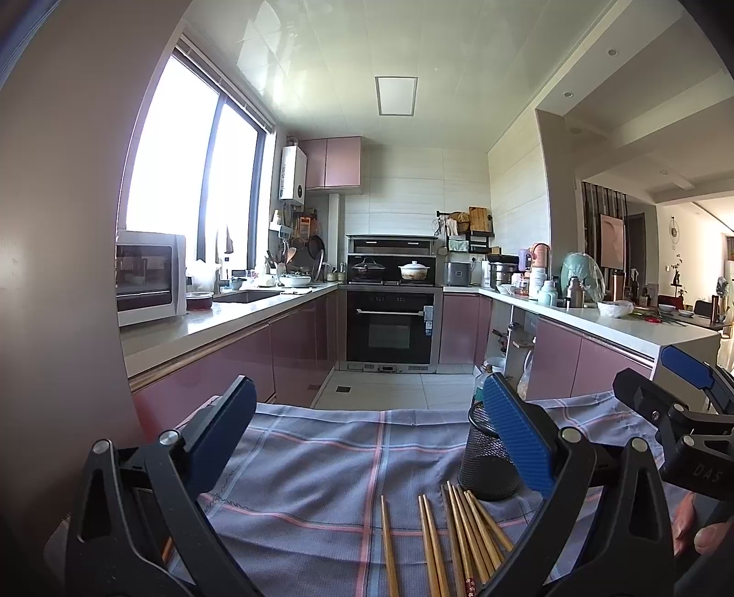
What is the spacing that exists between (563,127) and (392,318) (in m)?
2.170

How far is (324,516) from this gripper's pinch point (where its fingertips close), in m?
0.202

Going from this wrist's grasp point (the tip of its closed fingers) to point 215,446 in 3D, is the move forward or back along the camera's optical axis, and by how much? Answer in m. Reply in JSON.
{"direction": "back", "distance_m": 0.060}

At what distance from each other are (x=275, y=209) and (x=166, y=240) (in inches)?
70.90

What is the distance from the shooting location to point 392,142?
2696 millimetres

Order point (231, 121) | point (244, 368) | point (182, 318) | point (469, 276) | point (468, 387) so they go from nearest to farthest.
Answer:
point (182, 318) → point (244, 368) → point (231, 121) → point (468, 387) → point (469, 276)

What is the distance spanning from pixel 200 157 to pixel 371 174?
6.188ft

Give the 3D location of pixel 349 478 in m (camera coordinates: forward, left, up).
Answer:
(0.273, 0.022, -0.206)

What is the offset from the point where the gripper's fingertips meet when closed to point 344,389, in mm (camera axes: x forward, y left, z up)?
(1999, 192, -687)

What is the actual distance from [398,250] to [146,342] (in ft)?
8.331

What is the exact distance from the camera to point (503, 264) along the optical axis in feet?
6.654

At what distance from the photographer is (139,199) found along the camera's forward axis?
3.089 feet

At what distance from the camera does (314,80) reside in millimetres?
1555

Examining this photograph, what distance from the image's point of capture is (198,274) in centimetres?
128.5

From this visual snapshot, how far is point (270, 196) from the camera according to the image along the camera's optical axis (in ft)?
7.297

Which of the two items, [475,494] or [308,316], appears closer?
[475,494]

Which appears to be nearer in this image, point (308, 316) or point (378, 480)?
point (378, 480)

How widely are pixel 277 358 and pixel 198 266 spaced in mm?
678

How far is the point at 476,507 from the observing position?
219mm

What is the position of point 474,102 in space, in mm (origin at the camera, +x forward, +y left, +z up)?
(1721, -827, 1524)

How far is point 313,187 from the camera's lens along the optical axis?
2644mm

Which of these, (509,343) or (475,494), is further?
(509,343)

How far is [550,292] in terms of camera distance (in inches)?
54.70

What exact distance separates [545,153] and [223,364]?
2215 mm

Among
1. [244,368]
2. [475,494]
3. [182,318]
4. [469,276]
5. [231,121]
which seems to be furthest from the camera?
[469,276]

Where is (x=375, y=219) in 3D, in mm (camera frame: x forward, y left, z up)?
(2892, -65, 813)

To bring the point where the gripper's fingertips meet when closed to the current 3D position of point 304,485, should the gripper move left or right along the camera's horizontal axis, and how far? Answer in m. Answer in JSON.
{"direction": "left", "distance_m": 0.071}
